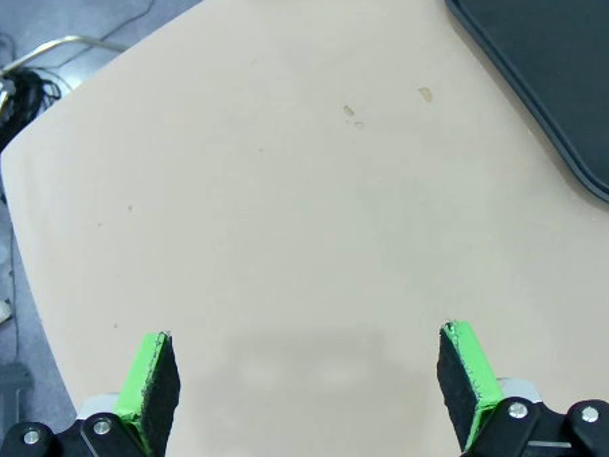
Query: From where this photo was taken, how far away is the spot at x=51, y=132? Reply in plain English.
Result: Measured from the camera, the spot at x=51, y=132 is 406 millimeters away.
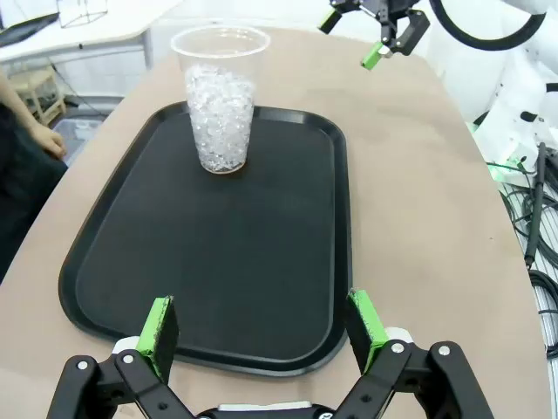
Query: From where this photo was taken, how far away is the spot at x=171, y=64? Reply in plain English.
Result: Measured from the camera, the spot at x=171, y=64 is 523 millimeters away.
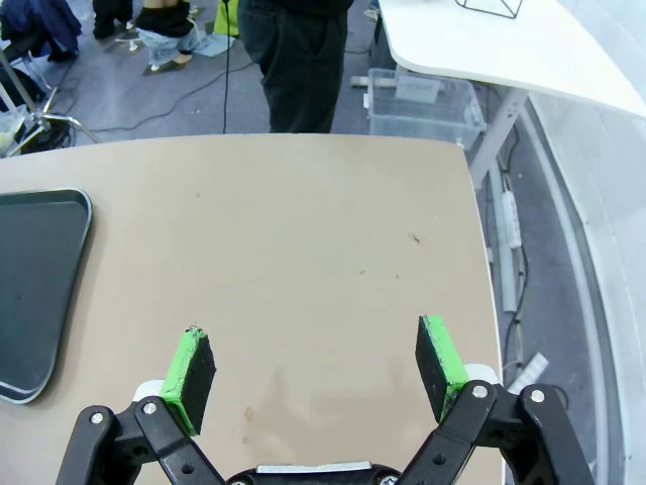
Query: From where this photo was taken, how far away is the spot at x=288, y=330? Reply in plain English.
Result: Measured from the camera, the spot at x=288, y=330 is 317 millimeters away.
